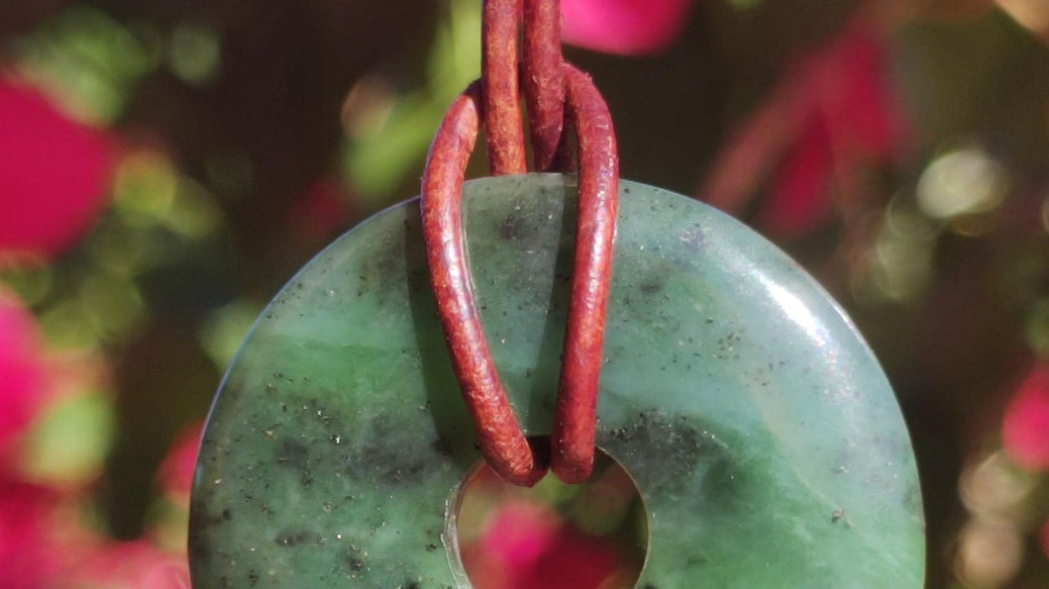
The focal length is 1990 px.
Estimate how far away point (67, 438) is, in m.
0.235
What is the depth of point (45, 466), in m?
0.239
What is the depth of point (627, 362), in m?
0.113
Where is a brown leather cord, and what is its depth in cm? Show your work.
Position in the image: (579, 305)
Edge pixels: (530, 485), (565, 71)
Span in the image = sqrt((565 - 530)**2 + (485 - 71)**2) = 415 px
True span ~ 2.3 cm
Distance from the camera = focal length * true span / span in the image = 1990 * 2.3 / 415 = 11.0 cm
